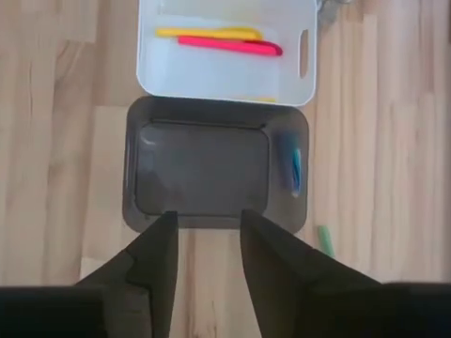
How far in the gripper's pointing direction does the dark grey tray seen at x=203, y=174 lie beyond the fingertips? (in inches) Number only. 10.8
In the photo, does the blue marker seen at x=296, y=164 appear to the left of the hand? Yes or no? no
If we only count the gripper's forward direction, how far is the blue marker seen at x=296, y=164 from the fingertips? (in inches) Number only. 11.2
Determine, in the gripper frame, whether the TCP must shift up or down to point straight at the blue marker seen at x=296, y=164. down
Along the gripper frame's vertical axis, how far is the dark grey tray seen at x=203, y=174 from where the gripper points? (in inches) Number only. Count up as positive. -3.4
